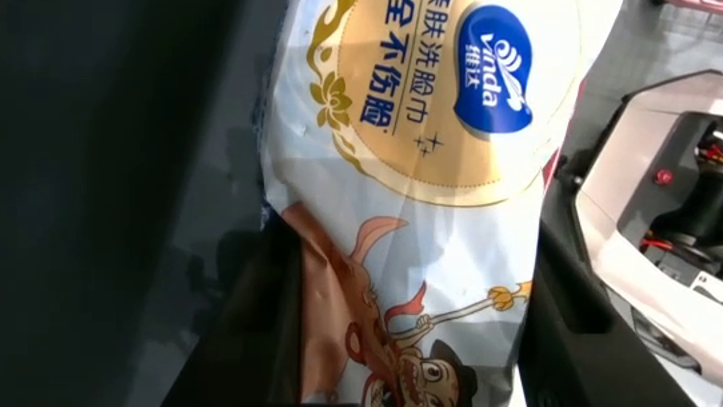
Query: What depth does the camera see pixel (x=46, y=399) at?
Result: 0.235 m.
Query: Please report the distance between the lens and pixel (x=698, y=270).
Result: 0.757 m.
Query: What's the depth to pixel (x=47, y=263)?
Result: 0.235 m.
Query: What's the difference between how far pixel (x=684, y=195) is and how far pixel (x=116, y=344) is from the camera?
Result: 0.532 m.
